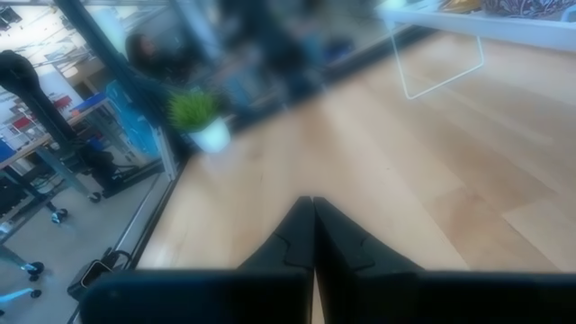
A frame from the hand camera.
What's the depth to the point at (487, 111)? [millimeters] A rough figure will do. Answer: Roughly 368 mm.
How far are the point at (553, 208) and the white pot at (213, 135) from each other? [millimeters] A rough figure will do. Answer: Somewhere around 609 mm.
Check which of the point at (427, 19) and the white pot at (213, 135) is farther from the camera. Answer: It's the white pot at (213, 135).
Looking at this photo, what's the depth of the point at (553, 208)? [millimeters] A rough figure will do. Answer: I'd estimate 235 mm.
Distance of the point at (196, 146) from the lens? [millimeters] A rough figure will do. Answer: Somewhere near 792 mm.
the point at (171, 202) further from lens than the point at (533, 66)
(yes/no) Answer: yes
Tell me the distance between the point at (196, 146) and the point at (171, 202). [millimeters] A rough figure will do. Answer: It's about 219 mm.
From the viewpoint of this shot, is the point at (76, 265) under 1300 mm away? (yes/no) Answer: no
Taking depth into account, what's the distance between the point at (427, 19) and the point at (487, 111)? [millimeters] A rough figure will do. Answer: ~160 mm
